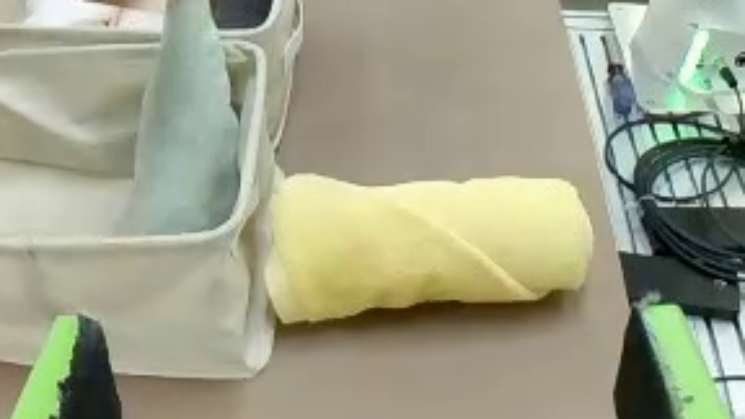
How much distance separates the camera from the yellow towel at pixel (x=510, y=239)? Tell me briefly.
In this image, the depth of the yellow towel at pixel (x=510, y=239) is roughly 64.1 centimeters.
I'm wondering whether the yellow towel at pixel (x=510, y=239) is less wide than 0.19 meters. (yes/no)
yes
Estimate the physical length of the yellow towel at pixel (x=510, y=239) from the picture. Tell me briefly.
The object referred to as the yellow towel at pixel (x=510, y=239) is roughly 22.3 centimeters long.
